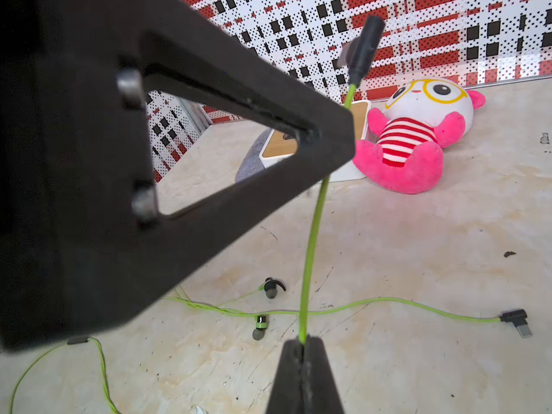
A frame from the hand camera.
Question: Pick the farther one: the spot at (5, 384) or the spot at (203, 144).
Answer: I think the spot at (203, 144).

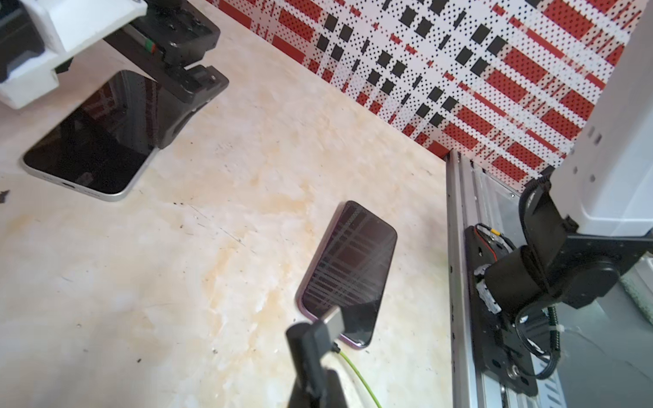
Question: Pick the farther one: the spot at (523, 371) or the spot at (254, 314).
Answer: I think the spot at (523, 371).

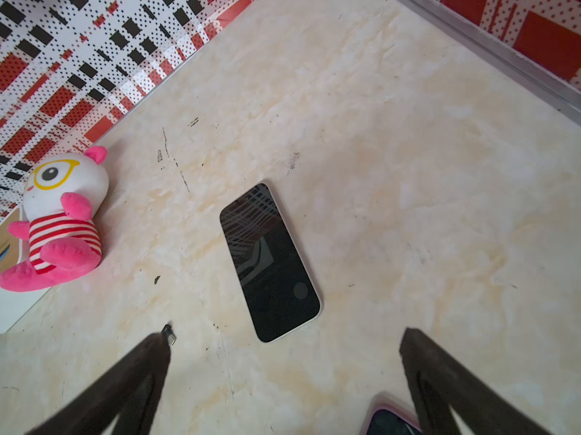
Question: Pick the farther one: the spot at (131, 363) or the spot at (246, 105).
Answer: I think the spot at (246, 105).

